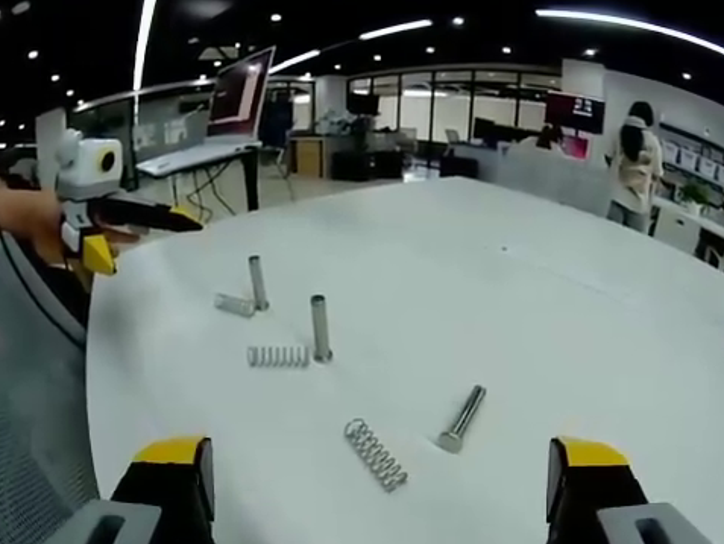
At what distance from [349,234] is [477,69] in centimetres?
573.8

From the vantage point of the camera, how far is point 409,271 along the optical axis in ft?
1.37

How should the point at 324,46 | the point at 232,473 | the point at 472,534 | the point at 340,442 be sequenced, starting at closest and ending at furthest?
the point at 472,534
the point at 232,473
the point at 340,442
the point at 324,46

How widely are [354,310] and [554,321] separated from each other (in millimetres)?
222

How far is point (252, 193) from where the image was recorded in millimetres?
930

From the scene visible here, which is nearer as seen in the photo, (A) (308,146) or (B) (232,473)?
(B) (232,473)

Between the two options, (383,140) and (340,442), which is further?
(383,140)

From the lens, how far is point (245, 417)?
0.20 meters

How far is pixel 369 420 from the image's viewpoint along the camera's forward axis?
203 mm

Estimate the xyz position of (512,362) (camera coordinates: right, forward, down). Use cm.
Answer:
(13.2, 25.2, 7.7)

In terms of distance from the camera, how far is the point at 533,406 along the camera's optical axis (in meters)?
0.20

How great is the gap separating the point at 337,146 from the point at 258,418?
540.4 centimetres

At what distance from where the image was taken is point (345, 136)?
5.10m

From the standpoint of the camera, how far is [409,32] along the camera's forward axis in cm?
427.4

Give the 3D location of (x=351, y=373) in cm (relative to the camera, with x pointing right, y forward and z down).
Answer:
(-0.9, 24.7, 8.0)

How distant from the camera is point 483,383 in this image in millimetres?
231

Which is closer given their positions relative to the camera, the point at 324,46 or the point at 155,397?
the point at 155,397

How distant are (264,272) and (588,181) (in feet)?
3.46

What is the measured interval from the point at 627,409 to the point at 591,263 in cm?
36.3

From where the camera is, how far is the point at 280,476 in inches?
6.31

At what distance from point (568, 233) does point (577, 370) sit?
50.9cm

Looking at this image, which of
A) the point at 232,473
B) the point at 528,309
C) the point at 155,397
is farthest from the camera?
the point at 528,309

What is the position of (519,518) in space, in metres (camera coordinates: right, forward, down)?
(0.089, 0.125, 0.137)
